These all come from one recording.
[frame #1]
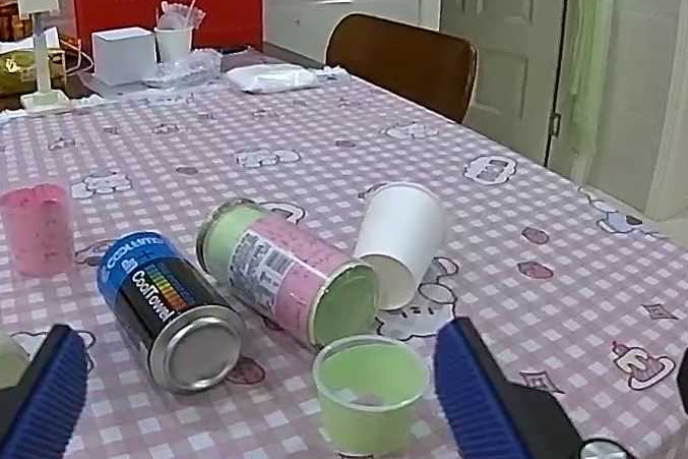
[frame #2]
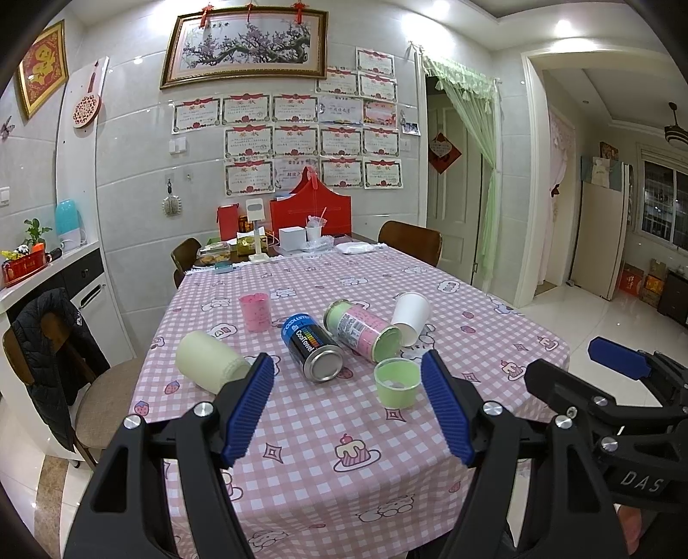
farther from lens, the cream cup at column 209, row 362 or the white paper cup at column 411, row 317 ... The white paper cup
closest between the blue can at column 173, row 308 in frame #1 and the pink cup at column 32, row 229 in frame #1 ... The blue can
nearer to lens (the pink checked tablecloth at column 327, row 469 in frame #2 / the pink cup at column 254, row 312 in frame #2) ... The pink checked tablecloth
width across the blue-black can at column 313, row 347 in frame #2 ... 7 centimetres
